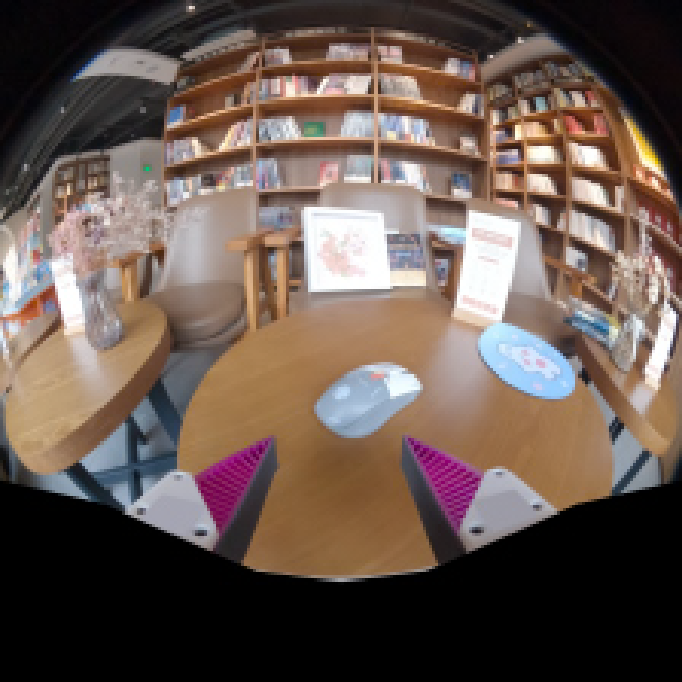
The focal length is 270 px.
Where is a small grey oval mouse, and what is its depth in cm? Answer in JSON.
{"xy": [357, 403], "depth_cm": 25.5}
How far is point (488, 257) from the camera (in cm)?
42.2
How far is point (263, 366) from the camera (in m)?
0.351
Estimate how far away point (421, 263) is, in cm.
93.8
